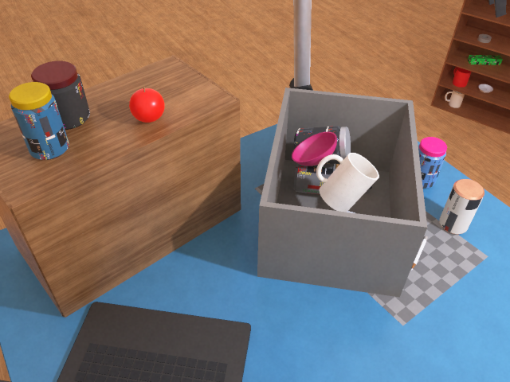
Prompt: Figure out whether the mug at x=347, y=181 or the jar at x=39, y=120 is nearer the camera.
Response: the jar

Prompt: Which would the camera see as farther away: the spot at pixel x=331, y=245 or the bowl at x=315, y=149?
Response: the bowl at x=315, y=149

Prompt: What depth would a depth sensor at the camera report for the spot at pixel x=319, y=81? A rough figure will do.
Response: 3159 mm

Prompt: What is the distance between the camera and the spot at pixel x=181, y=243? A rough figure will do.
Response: 1096 mm

